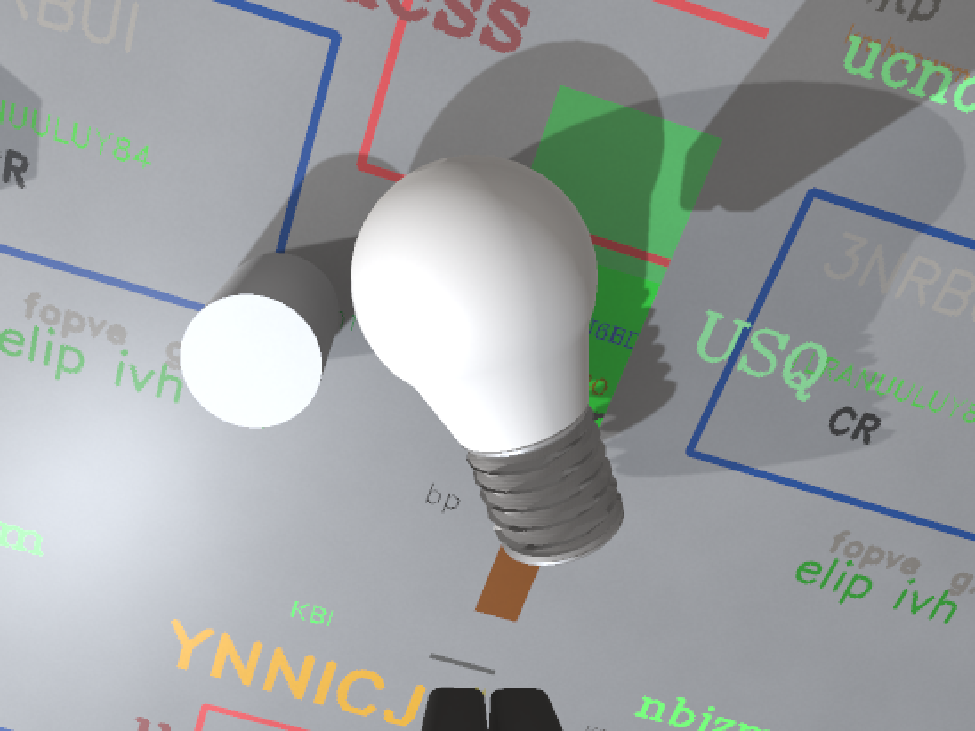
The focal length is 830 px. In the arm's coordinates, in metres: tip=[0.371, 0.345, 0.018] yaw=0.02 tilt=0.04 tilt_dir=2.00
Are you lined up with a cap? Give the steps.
Cap: at (262, 342)
Spot straight below the gripper: (458, 426)
Gap right in the image ≈ -0.035 m
Gap up in the image ≈ 0.030 m
Image right, in the arm's axes = (cos(yaw), sin(yaw)) = (cos(0.02), sin(0.02)) = (1.000, 0.020)
Image up, in the arm's axes = (-sin(yaw), cos(yaw)) = (-0.020, 1.000)
Move = gap right * image right + gap up * image up = -0.035 * (1.000, 0.020) + 0.030 * (-0.020, 1.000) = (-0.036, 0.029) m
Target = tip + move = (0.371, 0.345) + (-0.036, 0.029) = (0.335, 0.374) m
Distance to move = sqrt((-0.036)^2 + 0.029^2) = 0.046 m
Lined up (within 0.02 m)? 0.046 >= 0.02, so no
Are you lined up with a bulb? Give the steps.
Bulb: at (497, 340)
Spot straight below the gripper: (458, 426)
Gap right in the image ≈ 0.004 m
Gap up in the image ≈ 0.034 m
Image right, in the arm's axes = (cos(yaw), sin(yaw)) = (cos(0.02), sin(0.02)) = (1.000, 0.020)
Image up, in the arm's axes = (-sin(yaw), cos(yaw)) = (-0.020, 1.000)
Move = gap right * image right + gap up * image up = 0.004 * (1.000, 0.020) + 0.034 * (-0.020, 1.000) = (0.003, 0.034) m
Target = tip + move = (0.371, 0.345) + (0.003, 0.034) = (0.374, 0.379) m
Distance to move = sqrt(0.003^2 + 0.034^2) = 0.034 m
Lined up (within 0.02 m)? 0.034 >= 0.02, so no
